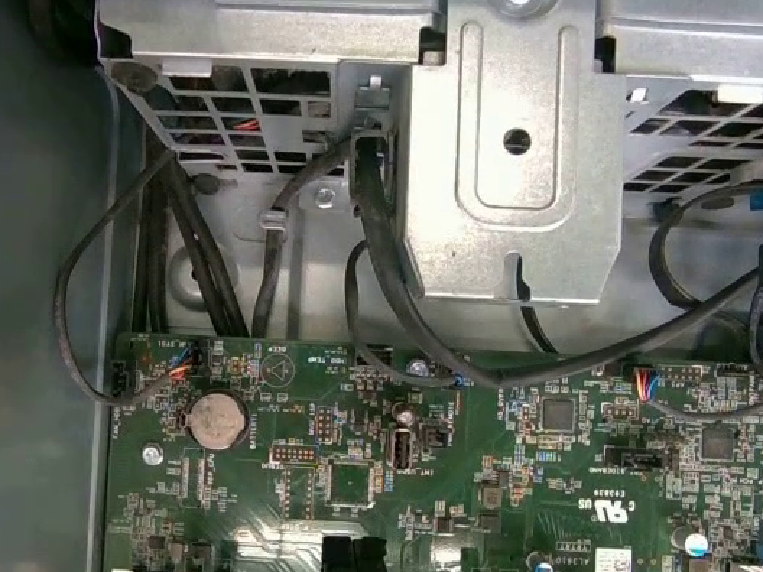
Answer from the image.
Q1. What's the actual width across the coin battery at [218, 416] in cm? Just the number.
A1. 2.3

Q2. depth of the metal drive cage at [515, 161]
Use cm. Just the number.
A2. 12.7

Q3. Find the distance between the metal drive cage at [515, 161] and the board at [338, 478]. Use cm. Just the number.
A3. 12.6

